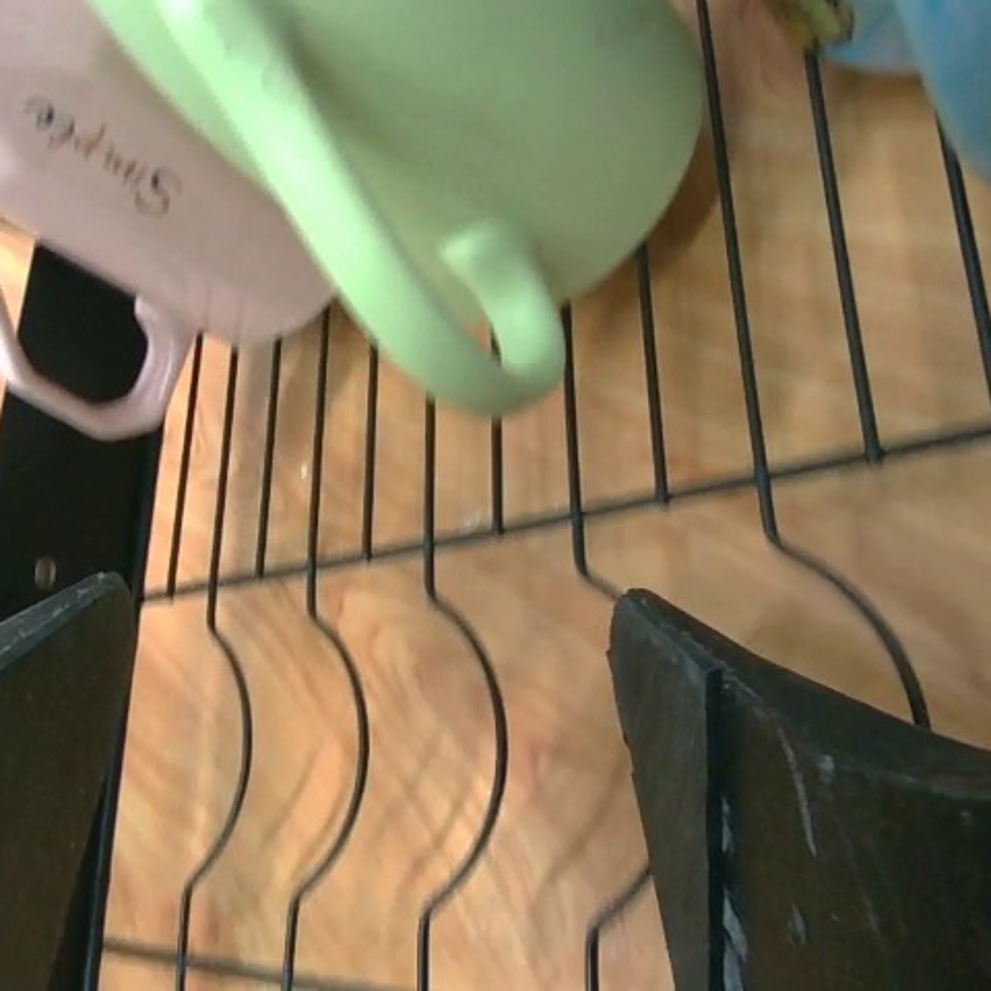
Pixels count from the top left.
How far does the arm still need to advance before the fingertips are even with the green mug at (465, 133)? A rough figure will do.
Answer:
58 mm
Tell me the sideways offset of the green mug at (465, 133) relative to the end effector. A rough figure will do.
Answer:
16 mm right
